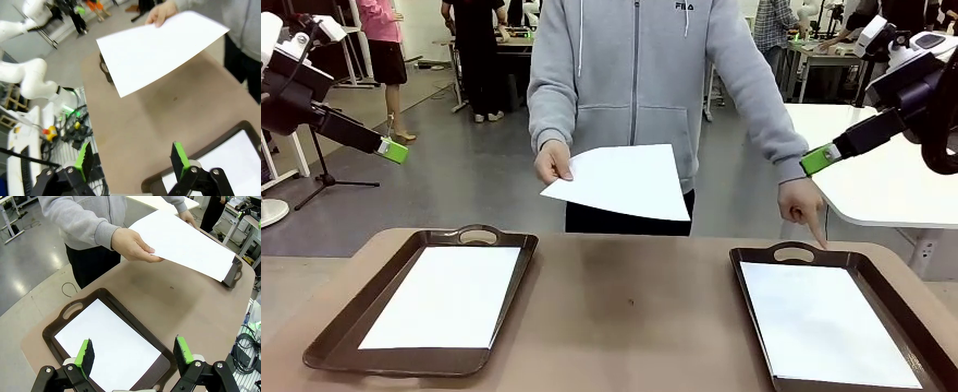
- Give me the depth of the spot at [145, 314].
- roughly 52.4 centimeters
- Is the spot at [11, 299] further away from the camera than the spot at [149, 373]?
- yes
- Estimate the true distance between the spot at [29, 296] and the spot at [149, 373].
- roughly 167.4 centimeters
